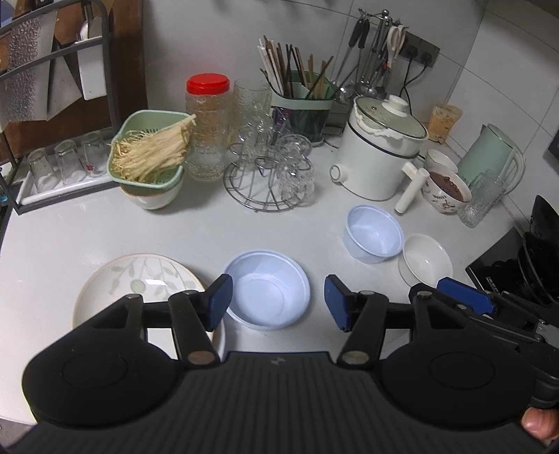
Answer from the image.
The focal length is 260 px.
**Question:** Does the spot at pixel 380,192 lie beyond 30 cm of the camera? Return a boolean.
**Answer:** true

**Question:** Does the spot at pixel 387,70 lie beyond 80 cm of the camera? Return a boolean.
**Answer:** false

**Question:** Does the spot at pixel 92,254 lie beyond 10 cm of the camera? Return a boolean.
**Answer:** true

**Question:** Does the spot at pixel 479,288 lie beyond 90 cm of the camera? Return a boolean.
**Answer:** false

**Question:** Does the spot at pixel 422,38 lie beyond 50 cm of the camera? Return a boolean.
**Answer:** true

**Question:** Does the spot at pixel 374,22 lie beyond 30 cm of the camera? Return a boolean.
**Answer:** true

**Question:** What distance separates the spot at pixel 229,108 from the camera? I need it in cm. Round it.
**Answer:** Its depth is about 47 cm.

